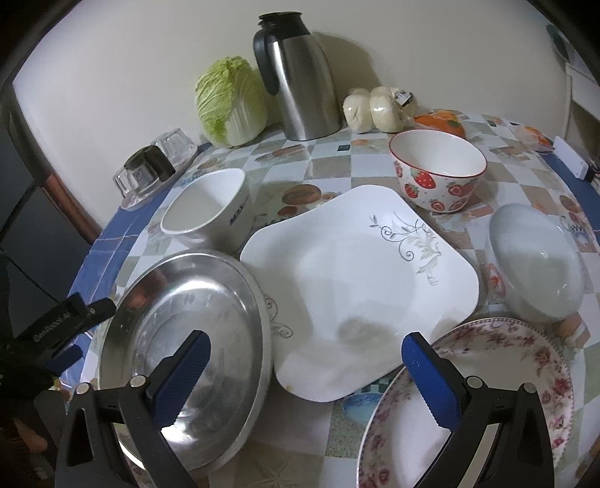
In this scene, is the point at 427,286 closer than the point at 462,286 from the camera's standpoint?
No

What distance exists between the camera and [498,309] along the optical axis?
147 millimetres

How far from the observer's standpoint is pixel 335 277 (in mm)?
205

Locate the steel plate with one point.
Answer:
[183, 333]

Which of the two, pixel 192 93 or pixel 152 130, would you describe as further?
pixel 152 130

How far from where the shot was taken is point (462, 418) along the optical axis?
0.04 metres

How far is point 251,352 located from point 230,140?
445 millimetres

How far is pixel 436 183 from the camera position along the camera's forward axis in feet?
0.60

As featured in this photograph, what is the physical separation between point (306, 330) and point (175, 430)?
0.538ft

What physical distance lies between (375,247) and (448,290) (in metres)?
0.08

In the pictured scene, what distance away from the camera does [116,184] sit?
0.46 m

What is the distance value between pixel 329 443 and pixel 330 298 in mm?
120

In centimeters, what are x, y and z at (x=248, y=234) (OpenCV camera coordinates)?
(-6.8, -3.7, 27.7)

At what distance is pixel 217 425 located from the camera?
15.1 centimetres

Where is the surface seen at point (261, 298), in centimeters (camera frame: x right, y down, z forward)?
(-3.3, 2.7, 17.8)

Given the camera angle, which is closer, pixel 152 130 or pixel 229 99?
pixel 229 99

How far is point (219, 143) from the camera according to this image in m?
0.44

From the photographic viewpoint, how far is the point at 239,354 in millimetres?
188
